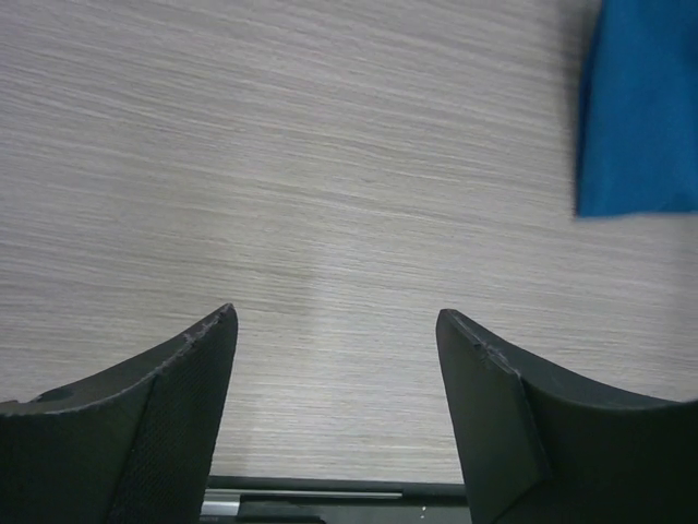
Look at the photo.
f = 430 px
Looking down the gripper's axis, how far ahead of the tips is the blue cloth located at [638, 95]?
Around 28.7 centimeters forward.
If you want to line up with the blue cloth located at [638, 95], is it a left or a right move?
From what I can see, right.
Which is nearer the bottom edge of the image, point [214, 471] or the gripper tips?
Point [214, 471] is closer to the bottom edge than the gripper tips.
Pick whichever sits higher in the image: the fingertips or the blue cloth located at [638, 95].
In the image, the blue cloth located at [638, 95] appears higher than the fingertips.
